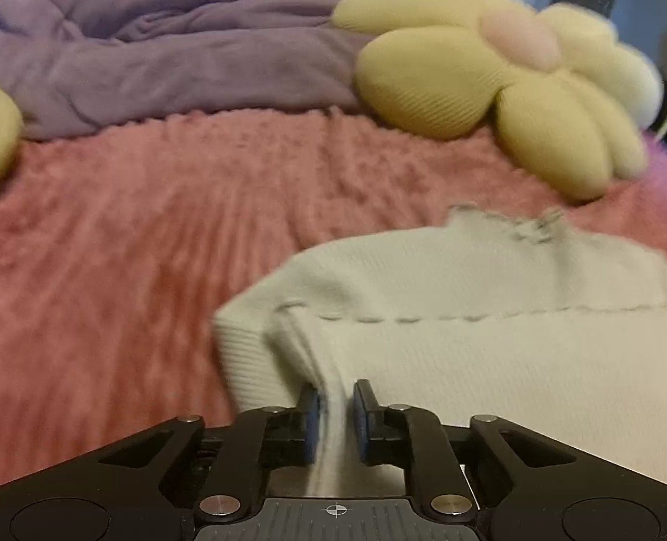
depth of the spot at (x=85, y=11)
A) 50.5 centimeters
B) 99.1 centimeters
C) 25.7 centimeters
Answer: A)
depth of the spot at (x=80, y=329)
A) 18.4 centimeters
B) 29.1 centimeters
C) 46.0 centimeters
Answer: A)
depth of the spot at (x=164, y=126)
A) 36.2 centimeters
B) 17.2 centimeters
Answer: A)
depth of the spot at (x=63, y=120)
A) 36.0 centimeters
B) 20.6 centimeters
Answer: A)
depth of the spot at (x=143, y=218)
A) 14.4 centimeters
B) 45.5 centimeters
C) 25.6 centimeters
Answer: C)
